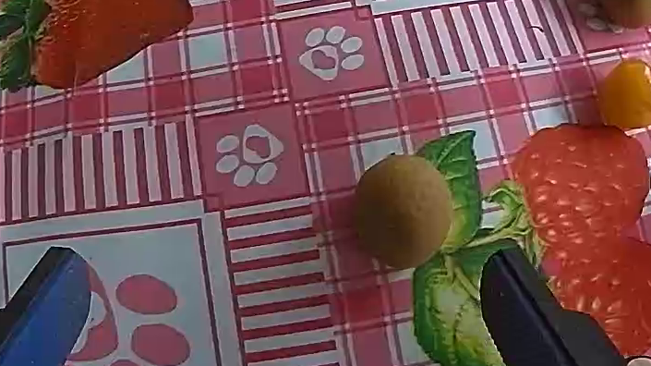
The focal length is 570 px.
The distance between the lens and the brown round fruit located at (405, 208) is 13.0 cm.
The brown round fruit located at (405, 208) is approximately 2.4 cm in width.
